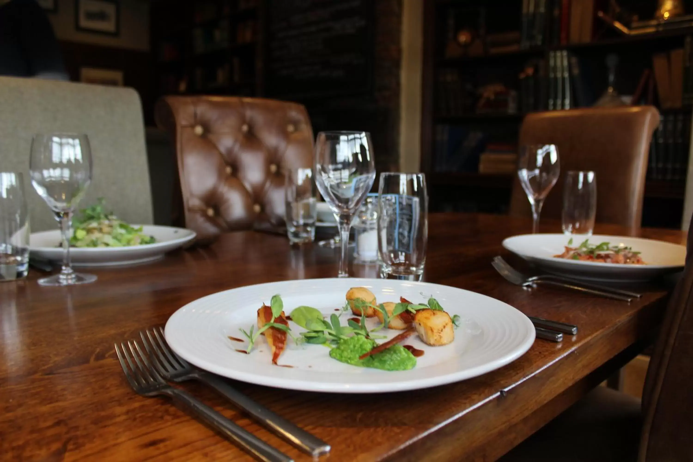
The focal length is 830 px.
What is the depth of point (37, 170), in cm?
95.1
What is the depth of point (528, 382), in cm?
65.0
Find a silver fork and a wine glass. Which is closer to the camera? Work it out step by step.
Silver fork: pixel (236, 397), depth ~ 59.4 cm
Wine glass: pixel (62, 188), depth ~ 96.1 cm
Comparison: 59.4 < 96.1
Closer to the camera: silver fork
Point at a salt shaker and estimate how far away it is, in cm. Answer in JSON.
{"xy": [366, 230], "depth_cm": 108.9}
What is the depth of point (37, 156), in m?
0.952
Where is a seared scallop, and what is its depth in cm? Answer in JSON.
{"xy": [434, 327], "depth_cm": 67.2}
